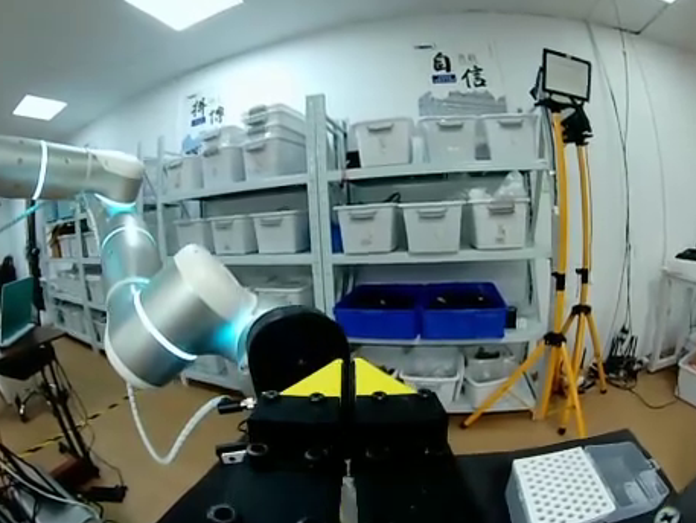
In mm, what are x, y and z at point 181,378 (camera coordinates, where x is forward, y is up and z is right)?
(2068, -891, -1241)

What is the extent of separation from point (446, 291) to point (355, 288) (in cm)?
57.3

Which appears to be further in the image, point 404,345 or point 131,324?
point 404,345

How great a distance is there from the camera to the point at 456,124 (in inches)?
54.29

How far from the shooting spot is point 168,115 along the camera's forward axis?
2449 mm

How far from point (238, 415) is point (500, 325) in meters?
1.567

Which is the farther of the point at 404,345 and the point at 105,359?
the point at 105,359

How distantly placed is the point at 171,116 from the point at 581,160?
320.1cm

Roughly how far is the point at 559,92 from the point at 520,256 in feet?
2.568

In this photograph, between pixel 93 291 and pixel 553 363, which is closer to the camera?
pixel 553 363

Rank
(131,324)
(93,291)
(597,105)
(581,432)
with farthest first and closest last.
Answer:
(93,291), (597,105), (581,432), (131,324)

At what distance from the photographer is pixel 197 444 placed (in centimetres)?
140.9

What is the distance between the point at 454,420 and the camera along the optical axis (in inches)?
61.35

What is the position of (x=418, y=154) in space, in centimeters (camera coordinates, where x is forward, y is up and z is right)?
(170.7, 59.7, 39.4)

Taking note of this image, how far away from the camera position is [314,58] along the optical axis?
203.6 cm

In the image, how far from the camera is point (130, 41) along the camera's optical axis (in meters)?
1.624

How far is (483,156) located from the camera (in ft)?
4.982

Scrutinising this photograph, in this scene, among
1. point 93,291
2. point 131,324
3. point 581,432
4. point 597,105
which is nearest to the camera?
point 131,324

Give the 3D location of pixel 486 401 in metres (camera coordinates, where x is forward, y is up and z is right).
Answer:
(1.418, -0.721, 0.700)

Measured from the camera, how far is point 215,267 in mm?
319

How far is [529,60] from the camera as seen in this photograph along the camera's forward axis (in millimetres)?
1636

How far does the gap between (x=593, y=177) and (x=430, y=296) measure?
4.553ft

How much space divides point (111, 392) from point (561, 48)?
13.725 feet
